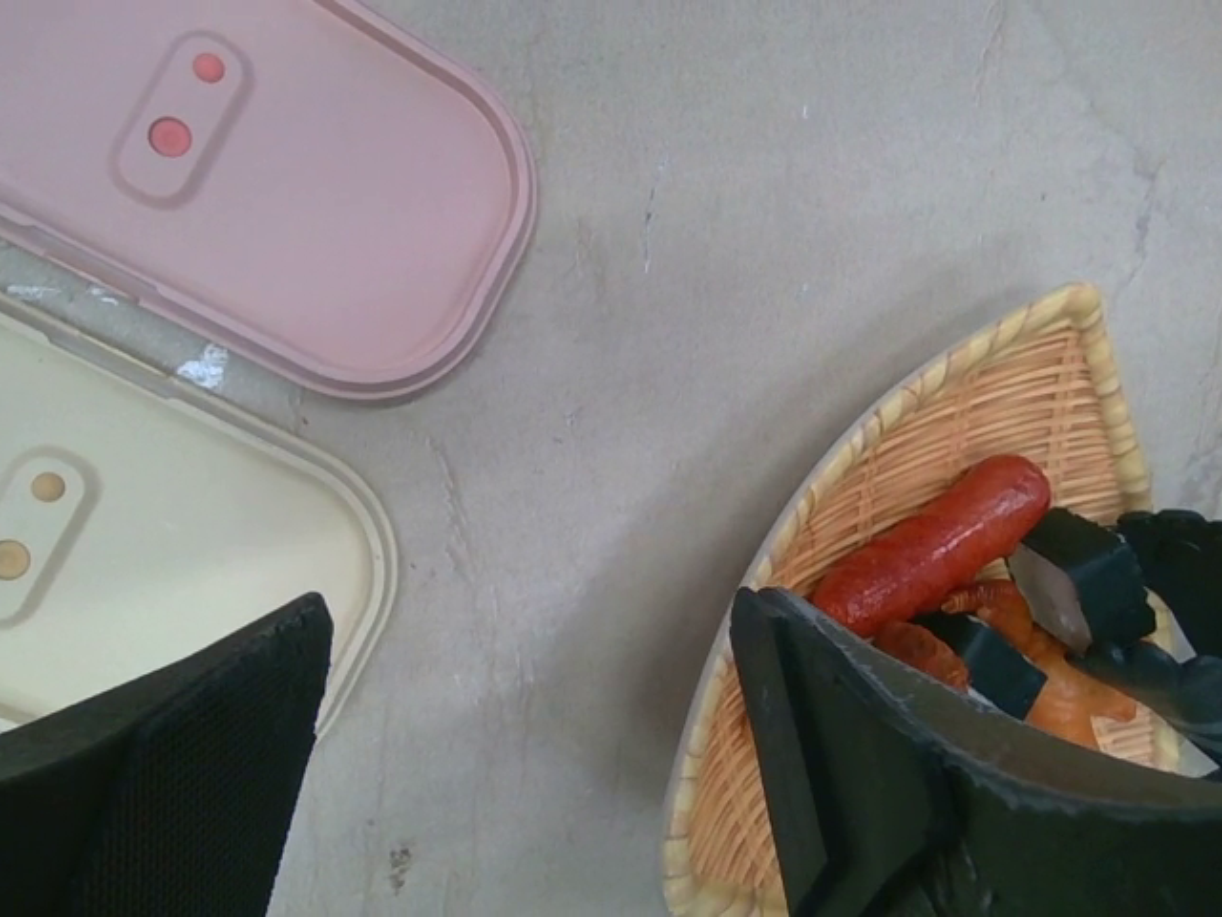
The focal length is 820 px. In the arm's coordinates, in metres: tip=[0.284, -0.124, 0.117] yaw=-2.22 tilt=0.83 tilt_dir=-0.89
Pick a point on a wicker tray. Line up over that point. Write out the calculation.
Wicker tray: at (1020, 392)
Going straight down, the gripper lands at: (470, 531)
Offset right in the picture ~ 0.181 m
Offset up in the picture ~ 0.046 m
Picture right, in the arm's axes = (cos(yaw), sin(yaw)) = (cos(-2.22), sin(-2.22)) = (-0.605, -0.797)
Picture up, in the arm's axes = (-sin(yaw), cos(yaw)) = (0.797, -0.605)
Move = offset right * picture right + offset up * picture up = 0.181 * (-0.605, -0.797) + 0.046 * (0.797, -0.605) = (-0.073, -0.172) m
Target = tip + move = (0.284, -0.124) + (-0.073, -0.172) = (0.211, -0.296) m
Distance to move = sqrt((-0.073)**2 + (-0.172)**2) = 0.187 m
Already lined up (within 0.02 m)? 0.187 >= 0.02, so no
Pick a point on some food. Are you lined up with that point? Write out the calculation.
Food: at (925, 558)
Going straight down, the gripper lands at: (470, 531)
Offset right in the picture ~ 0.138 m
Offset up in the picture ~ -0.008 m
Picture right, in the arm's axes = (cos(yaw), sin(yaw)) = (cos(-2.22), sin(-2.22)) = (-0.605, -0.797)
Picture up, in the arm's axes = (-sin(yaw), cos(yaw)) = (0.797, -0.605)
Move = offset right * picture right + offset up * picture up = 0.138 * (-0.605, -0.797) + (-0.008) * (0.797, -0.605) = (-0.090, -0.105) m
Target = tip + move = (0.284, -0.124) + (-0.090, -0.105) = (0.194, -0.229) m
Distance to move = sqrt((-0.090)**2 + (-0.105)**2) = 0.138 m
Lined up (within 0.02 m)? 0.138 >= 0.02, so no
